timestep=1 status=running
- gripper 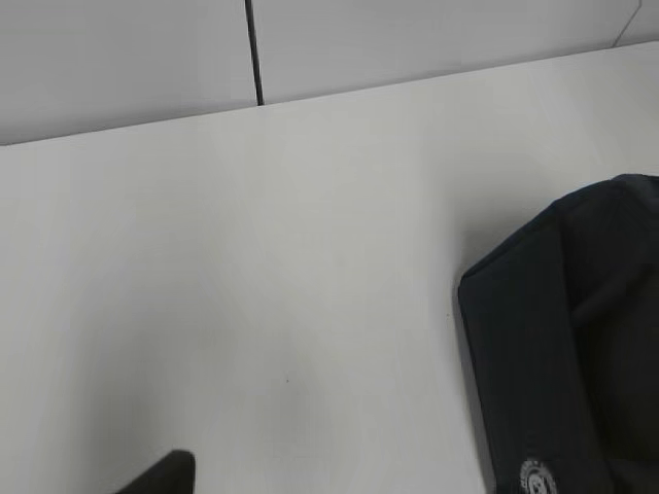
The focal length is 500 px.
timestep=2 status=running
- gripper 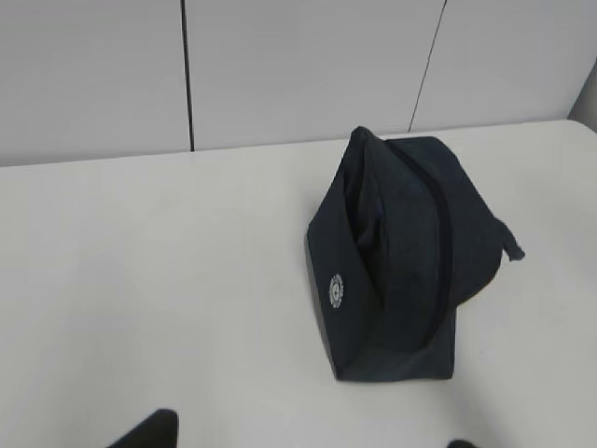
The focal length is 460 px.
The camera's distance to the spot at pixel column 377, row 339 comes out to 31.3 centimetres.
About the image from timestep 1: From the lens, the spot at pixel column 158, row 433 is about 39.4 centimetres away.
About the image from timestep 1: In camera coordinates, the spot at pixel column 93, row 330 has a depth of 42.4 centimetres.
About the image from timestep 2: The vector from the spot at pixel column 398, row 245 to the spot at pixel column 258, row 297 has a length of 15.7 centimetres.
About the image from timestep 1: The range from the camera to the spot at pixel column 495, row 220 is 50.5 centimetres.
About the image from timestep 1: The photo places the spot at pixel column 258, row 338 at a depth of 42.7 centimetres.
